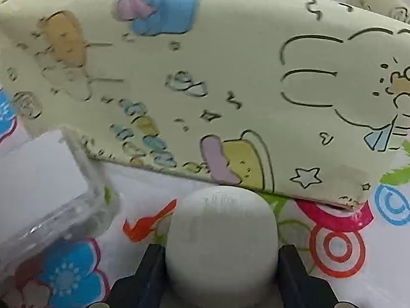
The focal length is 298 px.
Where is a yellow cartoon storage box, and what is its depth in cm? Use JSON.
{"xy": [214, 88], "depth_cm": 10.0}
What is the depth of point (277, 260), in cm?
10.9
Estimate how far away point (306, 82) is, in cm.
9.0
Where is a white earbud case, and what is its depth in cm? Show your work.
Location: (220, 253)
Edge pixels: (165, 245), (278, 252)
Apparent size = sqrt((278 - 165)^2 + (252 - 245)^2) = 113 px
True size ≈ 4.3 cm
Depth = focal length * true size / apparent size = 298 * 4.3 / 113 = 11.3 cm
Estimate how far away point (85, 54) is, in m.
0.096
